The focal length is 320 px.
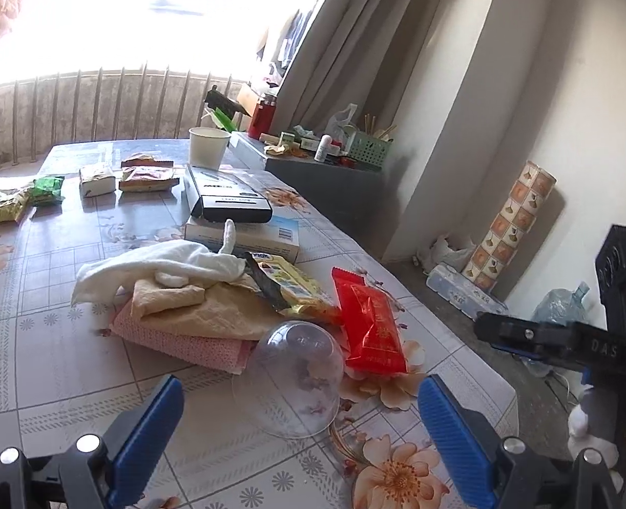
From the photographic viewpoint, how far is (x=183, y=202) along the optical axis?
43.1 centimetres

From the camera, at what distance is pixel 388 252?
1521mm

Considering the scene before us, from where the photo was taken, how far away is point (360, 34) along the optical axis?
3.643 feet

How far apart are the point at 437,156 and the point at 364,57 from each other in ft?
1.781

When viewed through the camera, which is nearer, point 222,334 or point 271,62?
point 222,334

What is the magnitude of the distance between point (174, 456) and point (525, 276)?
178.1 centimetres

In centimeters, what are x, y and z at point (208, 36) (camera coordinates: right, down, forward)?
(-65.7, -148.6, 165.1)

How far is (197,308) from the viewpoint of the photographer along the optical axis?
0.207m

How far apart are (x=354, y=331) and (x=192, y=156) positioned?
1.317 feet

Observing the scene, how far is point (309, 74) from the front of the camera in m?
1.185

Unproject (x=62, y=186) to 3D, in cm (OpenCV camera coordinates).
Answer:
(-39.5, -12.6, 38.0)

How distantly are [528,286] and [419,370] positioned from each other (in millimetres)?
1550

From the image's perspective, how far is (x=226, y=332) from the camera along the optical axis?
210 millimetres

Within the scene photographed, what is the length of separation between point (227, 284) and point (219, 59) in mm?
2144

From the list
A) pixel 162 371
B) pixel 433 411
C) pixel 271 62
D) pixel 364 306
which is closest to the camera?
pixel 433 411

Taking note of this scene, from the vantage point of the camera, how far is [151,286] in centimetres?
19.3

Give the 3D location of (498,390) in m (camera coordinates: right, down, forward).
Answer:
(0.216, 0.148, 0.292)

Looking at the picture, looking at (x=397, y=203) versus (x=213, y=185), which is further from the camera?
(x=397, y=203)

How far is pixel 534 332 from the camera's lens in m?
0.146

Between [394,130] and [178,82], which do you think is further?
[178,82]

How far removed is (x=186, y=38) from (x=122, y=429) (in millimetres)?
2256

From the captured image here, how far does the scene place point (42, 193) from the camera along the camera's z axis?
0.313m

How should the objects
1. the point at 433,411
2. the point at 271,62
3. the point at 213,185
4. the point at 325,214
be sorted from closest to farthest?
the point at 433,411
the point at 213,185
the point at 325,214
the point at 271,62
